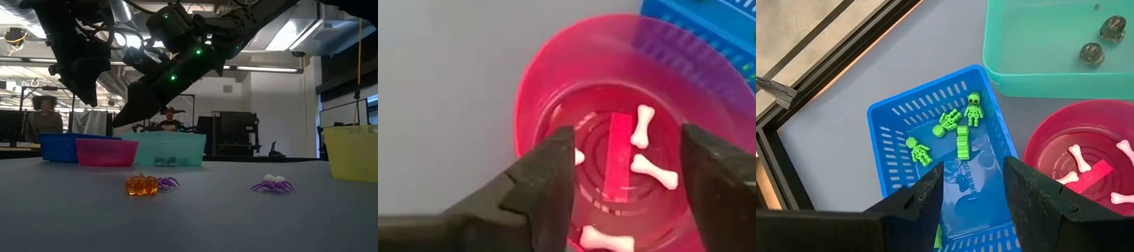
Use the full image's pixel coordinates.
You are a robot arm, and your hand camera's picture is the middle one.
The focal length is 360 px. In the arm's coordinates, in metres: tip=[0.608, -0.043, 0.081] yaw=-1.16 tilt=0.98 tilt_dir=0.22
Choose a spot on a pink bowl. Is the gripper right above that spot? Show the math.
Pink bowl: at (561, 66)
Spot straight below the gripper: (570, 214)
Gap right in the image ~ -0.014 m
Gap up in the image ~ 0.062 m
Image right, in the arm's axes = (cos(yaw), sin(yaw)) = (cos(-1.16), sin(-1.16)) = (0.399, -0.917)
Image up, in the arm's axes = (-sin(yaw), cos(yaw)) = (0.917, 0.399)
Move = gap right * image right + gap up * image up = -0.014 * (0.399, -0.917) + 0.062 * (0.917, 0.399) = (0.051, 0.038) m
Target = tip + move = (0.608, -0.043) + (0.051, 0.038) = (0.659, -0.005) m
Distance to move = sqrt(0.051**2 + 0.038**2) = 0.064 m
Lined up (within 0.02 m)? 0.064 >= 0.02, so no
